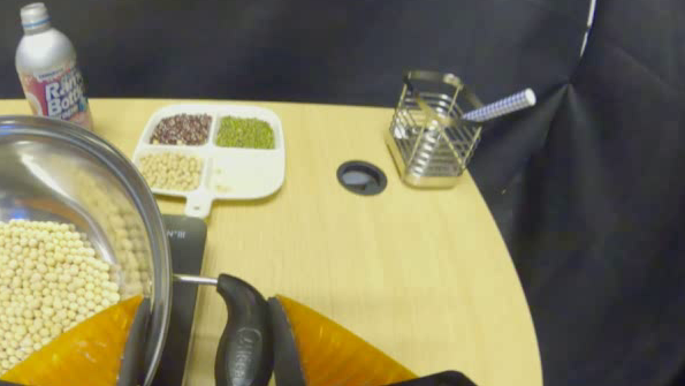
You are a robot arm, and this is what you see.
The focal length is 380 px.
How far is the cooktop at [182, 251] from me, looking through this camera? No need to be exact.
10 in
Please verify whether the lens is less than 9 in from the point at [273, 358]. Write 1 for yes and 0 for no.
1
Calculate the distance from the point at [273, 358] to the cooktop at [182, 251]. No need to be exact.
6 in
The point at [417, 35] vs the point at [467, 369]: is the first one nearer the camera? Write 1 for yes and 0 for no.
0
